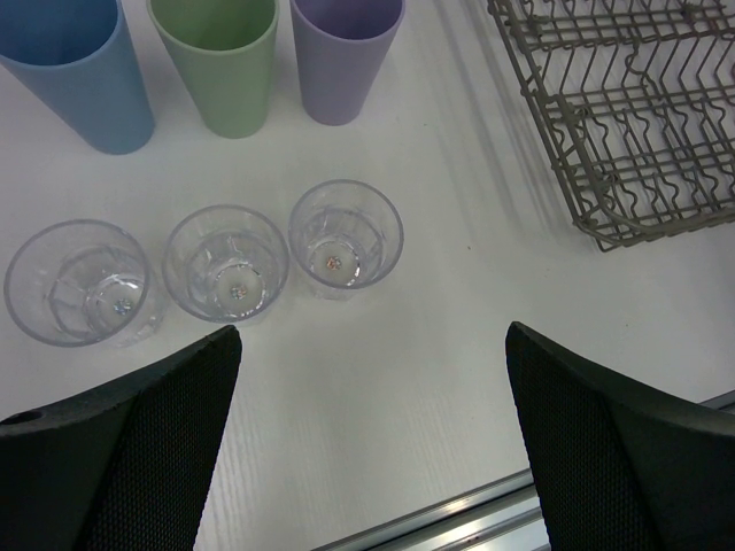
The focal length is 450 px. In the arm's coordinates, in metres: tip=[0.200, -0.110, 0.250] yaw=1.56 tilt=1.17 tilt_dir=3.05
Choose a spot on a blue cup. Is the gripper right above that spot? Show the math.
Blue cup: at (67, 48)
Going straight down, the gripper lands at: (318, 379)
Gap right in the image: about -0.208 m
Gap up in the image: about 0.244 m
Image right, in the arm's axes = (cos(yaw), sin(yaw)) = (cos(1.56), sin(1.56)) = (0.011, 1.000)
Image up, in the arm's axes = (-sin(yaw), cos(yaw)) = (-1.000, 0.011)
Move = gap right * image right + gap up * image up = -0.208 * (0.011, 1.000) + 0.244 * (-1.000, 0.011) = (-0.246, -0.205) m
New position = tip + move = (0.200, -0.110) + (-0.246, -0.205) = (-0.046, -0.315) m
Distance to move = sqrt((-0.246)^2 + (-0.205)^2) = 0.320 m
Lined up (within 0.02 m)? 0.320 >= 0.02, so no
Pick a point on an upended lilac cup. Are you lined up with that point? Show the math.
Upended lilac cup: at (333, 91)
Going straight down, the gripper lands at: (318, 379)
Gap right in the image: about 0.000 m
Gap up in the image: about 0.237 m
Image right, in the arm's axes = (cos(yaw), sin(yaw)) = (cos(1.56), sin(1.56)) = (0.011, 1.000)
Image up, in the arm's axes = (-sin(yaw), cos(yaw)) = (-1.000, 0.011)
Move = gap right * image right + gap up * image up = 0.000 * (0.011, 1.000) + 0.237 * (-1.000, 0.011) = (-0.237, 0.003) m
New position = tip + move = (0.200, -0.110) + (-0.237, 0.003) = (-0.037, -0.107) m
Distance to move = sqrt((-0.237)^2 + 0.003^2) = 0.237 m
Lined up (within 0.02 m)? 0.237 >= 0.02, so no
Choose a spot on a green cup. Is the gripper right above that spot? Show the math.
Green cup: at (218, 40)
Going straight down, the gripper lands at: (318, 379)
Gap right in the image: about -0.098 m
Gap up in the image: about 0.273 m
Image right, in the arm's axes = (cos(yaw), sin(yaw)) = (cos(1.56), sin(1.56)) = (0.011, 1.000)
Image up, in the arm's axes = (-sin(yaw), cos(yaw)) = (-1.000, 0.011)
Move = gap right * image right + gap up * image up = -0.098 * (0.011, 1.000) + 0.273 * (-1.000, 0.011) = (-0.274, -0.095) m
New position = tip + move = (0.200, -0.110) + (-0.274, -0.095) = (-0.074, -0.205) m
Distance to move = sqrt((-0.274)^2 + (-0.095)^2) = 0.290 m
Lined up (within 0.02 m)? 0.290 >= 0.02, so no
